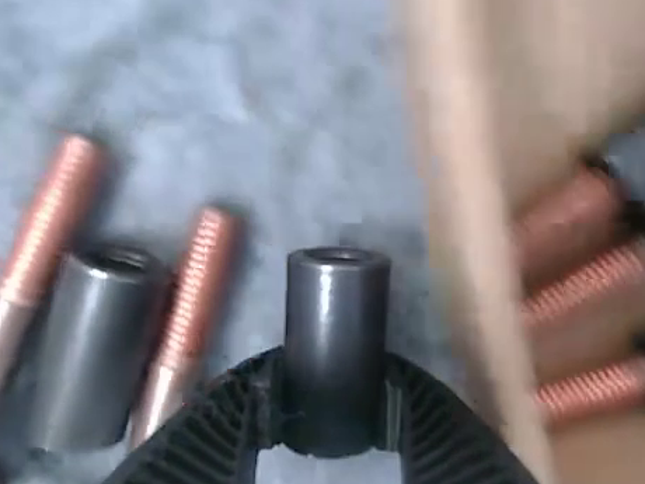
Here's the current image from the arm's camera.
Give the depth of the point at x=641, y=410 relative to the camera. 0.148 meters
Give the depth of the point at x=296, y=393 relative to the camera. 0.115 meters
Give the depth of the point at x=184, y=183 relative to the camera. 0.132 meters
